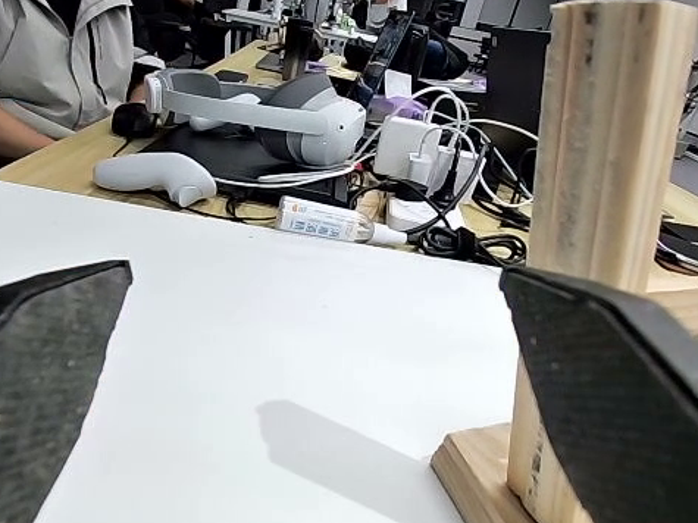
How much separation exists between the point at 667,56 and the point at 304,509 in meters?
0.218

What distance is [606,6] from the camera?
5.17 inches

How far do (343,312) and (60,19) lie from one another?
0.788m

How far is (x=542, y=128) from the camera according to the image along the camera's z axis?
15.7 centimetres

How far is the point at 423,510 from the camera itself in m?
0.220

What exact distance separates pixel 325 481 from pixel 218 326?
0.135 m

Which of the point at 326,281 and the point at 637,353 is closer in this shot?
the point at 637,353

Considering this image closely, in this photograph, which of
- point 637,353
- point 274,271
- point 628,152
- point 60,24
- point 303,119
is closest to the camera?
point 637,353

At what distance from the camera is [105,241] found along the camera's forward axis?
369mm

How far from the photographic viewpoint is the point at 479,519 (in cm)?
20.8

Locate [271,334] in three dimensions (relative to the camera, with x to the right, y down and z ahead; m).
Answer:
(-0.056, 0.052, 0.315)

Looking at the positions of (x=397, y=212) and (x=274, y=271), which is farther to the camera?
(x=397, y=212)

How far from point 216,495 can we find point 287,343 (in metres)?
0.121

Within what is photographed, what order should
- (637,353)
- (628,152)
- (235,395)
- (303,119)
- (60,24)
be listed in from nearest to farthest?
1. (637,353)
2. (628,152)
3. (235,395)
4. (303,119)
5. (60,24)

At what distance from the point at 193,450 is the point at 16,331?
0.188 metres

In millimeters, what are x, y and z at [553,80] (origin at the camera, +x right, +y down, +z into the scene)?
(65, -58, 149)

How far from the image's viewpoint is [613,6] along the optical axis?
0.130 metres

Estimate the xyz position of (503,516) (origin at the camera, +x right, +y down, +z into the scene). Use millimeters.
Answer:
(66, 110, 198)

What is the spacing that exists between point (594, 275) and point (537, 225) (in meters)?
0.024

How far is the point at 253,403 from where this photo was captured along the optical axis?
0.256 meters

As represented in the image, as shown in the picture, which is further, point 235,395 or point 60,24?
point 60,24

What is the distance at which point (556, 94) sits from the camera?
0.149m

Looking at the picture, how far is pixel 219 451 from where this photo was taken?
0.224 meters
